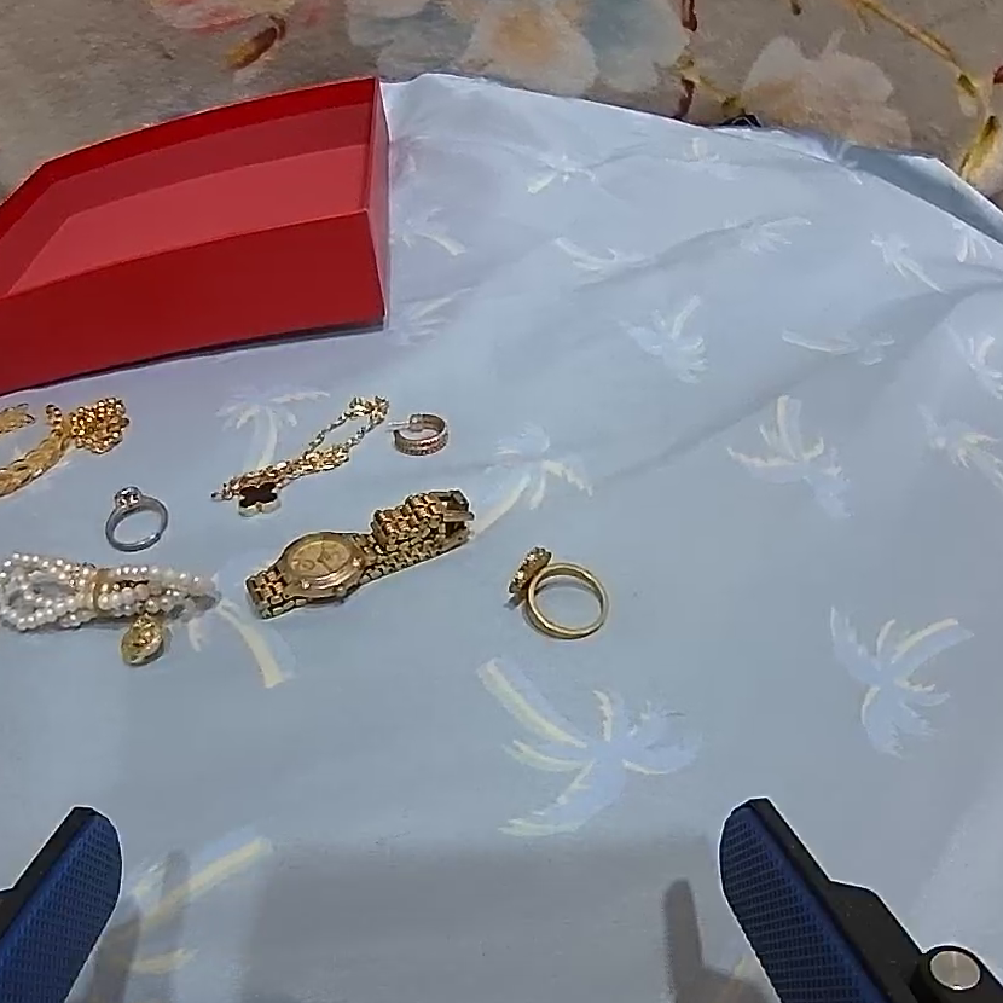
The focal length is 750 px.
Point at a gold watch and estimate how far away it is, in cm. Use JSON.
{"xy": [319, 567], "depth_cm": 19.2}
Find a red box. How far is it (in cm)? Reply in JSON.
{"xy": [232, 245], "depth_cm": 25.4}
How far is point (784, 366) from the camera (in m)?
0.26
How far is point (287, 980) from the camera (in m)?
0.12
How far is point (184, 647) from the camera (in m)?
0.18
